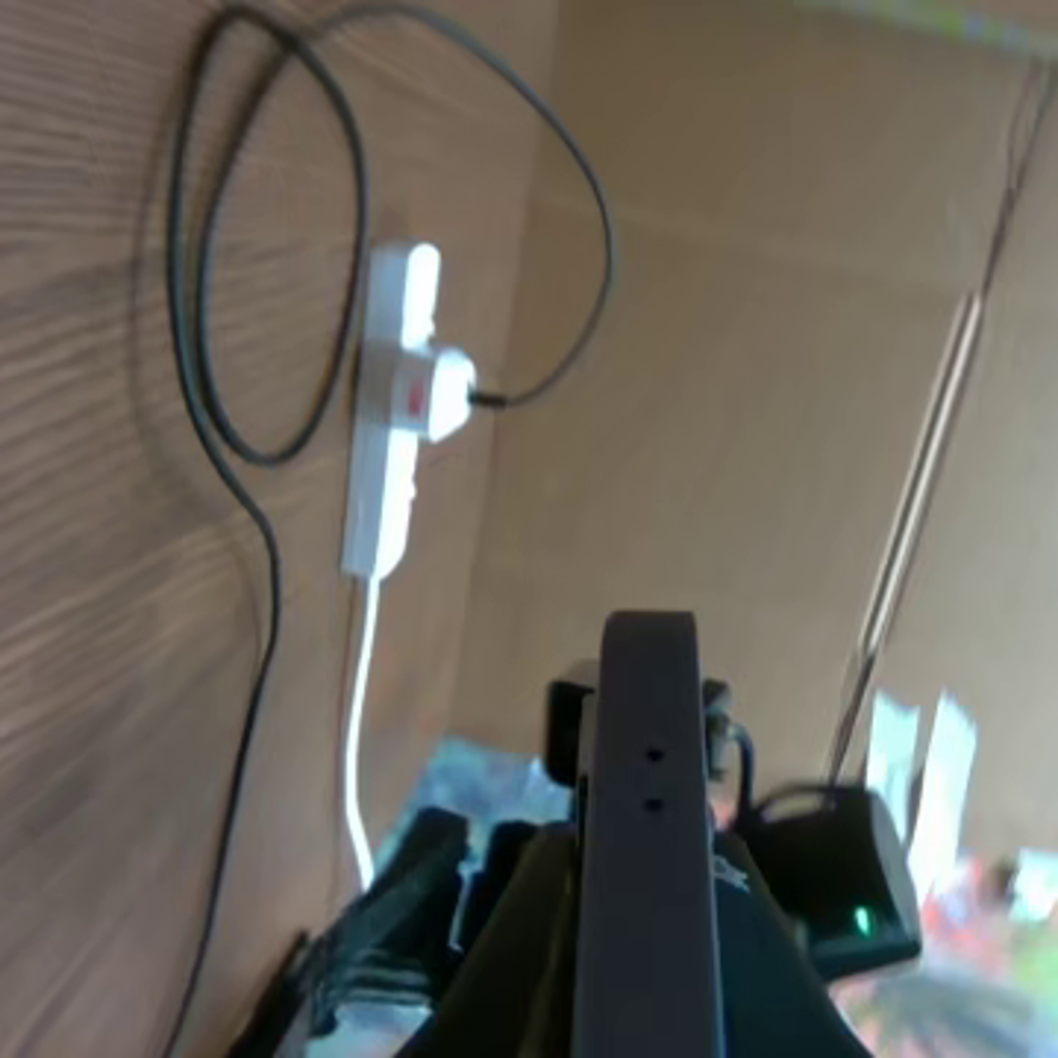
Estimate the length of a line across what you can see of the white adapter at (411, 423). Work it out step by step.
Real span: about 19.8 cm
Endpoints: (400, 556), (427, 246)
Span in the image = sqrt((427 - 400)^2 + (556 - 246)^2) = 311 px
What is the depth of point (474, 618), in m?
1.04
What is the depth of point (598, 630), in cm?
103.4
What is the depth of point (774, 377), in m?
0.93
